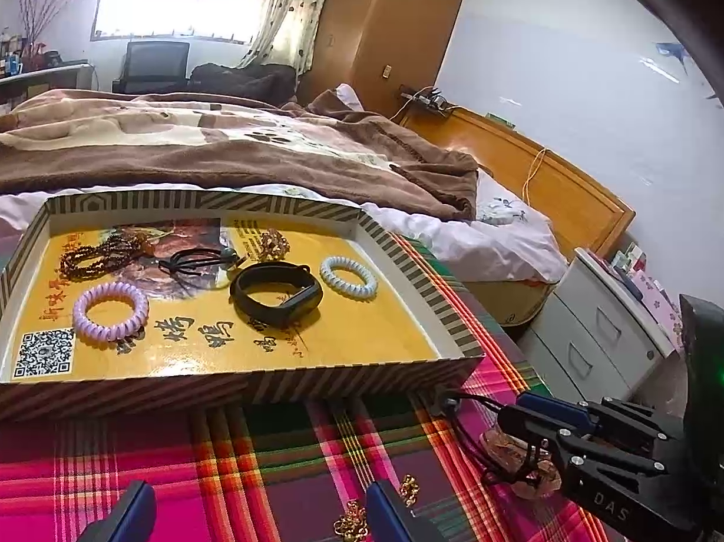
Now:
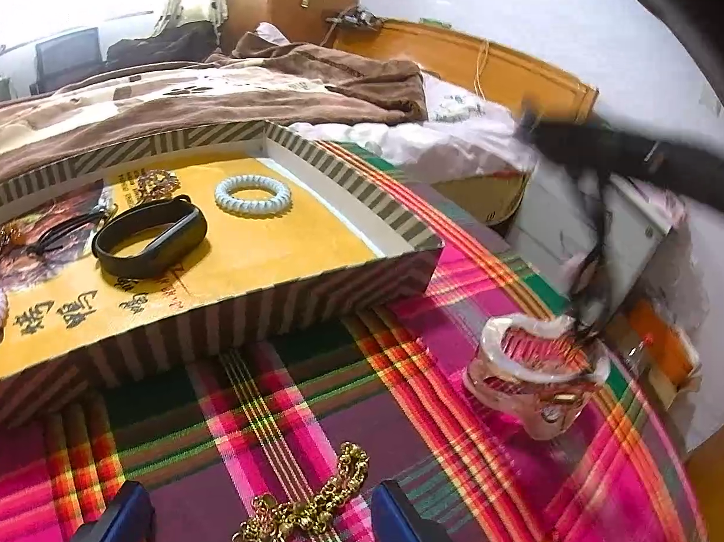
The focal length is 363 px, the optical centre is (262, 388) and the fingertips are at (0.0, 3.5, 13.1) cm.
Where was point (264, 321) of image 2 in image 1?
[367, 385]
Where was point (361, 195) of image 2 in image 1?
[430, 301]
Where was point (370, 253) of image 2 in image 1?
[431, 350]
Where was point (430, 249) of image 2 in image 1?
[476, 358]
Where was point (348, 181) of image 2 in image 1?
[422, 287]
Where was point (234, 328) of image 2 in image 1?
[349, 385]
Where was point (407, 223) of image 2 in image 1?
[462, 333]
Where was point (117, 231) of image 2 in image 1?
[250, 278]
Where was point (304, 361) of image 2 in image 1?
[383, 417]
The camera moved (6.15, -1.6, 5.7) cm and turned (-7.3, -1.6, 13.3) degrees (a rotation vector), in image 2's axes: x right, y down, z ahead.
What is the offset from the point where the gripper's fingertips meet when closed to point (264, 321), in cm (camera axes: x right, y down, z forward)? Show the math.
Same point in image 1: (367, 385)
Lens distortion: small
Corrected for the turn = (367, 385) rotated by (7.3, 1.6, -13.3) degrees = (370, 313)
Disparity in x = 370 - 264 = 106 px
Pixels from centre = 370 - 262 = 108 px
Depth = (focal length * move right - pixels from centre * move ahead) / disparity = (363 * 6.15 - 108 * 5.7) / 106 = (2232.45 - 615.6) / 106 = 1616.85 / 106 = 15.3 cm
Right of the camera = (x - centre x) * depth / focal length = (264 - 262) * 15.3 / 363 = 0.1 cm
Down from the camera = (y - centre y) * depth / focal length = (321 - 388) * 15.3 / 363 = -2.8 cm
From the fingertips = (right, down, depth) - fingertips = (0.1, -2.8, 15.3) - (0.0, 3.5, 13.1) = (0.1, -6.3, 2.2) cm
Between the fingers? no
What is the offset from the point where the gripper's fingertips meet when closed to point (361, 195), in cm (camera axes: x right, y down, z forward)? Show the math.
Same point in image 1: (430, 301)
Lens distortion: too large to triangulate
Depth by eye: about 20.3 cm
Right of the camera: about 6.4 cm
Down from the camera: about -12.4 cm
From the fingertips = (right, down, depth) - fingertips = (6.4, -12.4, 20.3) - (0.0, 3.5, 13.1) = (6.4, -15.9, 7.2) cm
Between the fingers? no
